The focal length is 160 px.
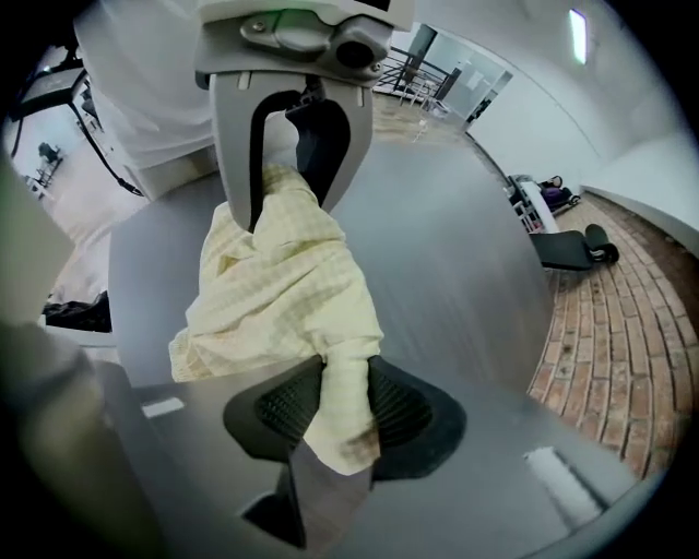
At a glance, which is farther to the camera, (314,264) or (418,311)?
(418,311)

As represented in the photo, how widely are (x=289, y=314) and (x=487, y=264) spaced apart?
0.43 m

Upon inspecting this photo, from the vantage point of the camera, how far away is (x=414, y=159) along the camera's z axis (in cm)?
36.8

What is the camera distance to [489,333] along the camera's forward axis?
0.27 m

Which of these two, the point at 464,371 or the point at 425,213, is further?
the point at 425,213

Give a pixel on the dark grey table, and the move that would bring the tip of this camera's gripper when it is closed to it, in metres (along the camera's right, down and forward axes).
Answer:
[459, 251], offset (0.234, -0.098, 0.193)

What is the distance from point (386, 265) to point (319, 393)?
0.620ft

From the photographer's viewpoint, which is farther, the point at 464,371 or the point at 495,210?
the point at 495,210

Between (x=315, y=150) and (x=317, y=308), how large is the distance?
121 millimetres

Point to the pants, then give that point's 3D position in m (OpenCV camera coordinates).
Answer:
(279,283), at (-0.043, 0.006, 0.099)

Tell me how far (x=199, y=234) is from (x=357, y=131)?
0.24 metres

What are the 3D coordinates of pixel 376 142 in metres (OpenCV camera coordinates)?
(0.072, -0.335, 0.354)

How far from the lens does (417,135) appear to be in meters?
1.98

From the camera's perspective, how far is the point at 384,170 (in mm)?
318

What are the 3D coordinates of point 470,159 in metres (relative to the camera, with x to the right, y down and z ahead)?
(0.498, -0.464, 0.501)

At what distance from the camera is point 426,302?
0.794ft

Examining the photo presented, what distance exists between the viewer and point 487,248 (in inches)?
13.34

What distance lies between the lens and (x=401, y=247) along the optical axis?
25.8 cm

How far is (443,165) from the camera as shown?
407 millimetres
